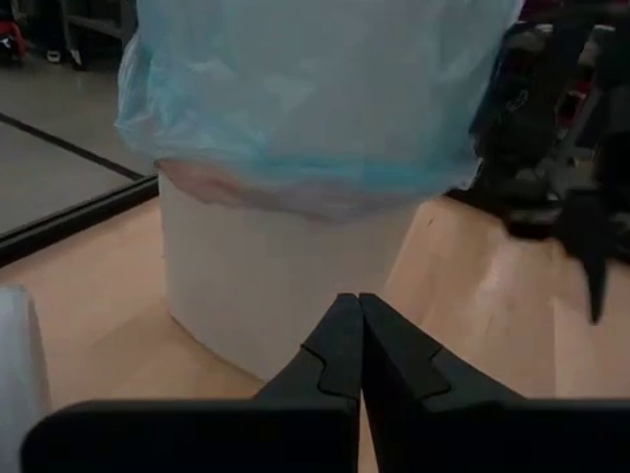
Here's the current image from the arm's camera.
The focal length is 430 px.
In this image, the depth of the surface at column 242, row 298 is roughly 11 inches.
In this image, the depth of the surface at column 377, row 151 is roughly 8 inches.
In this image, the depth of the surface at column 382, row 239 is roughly 10 inches.
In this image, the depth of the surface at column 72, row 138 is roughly 92 inches.
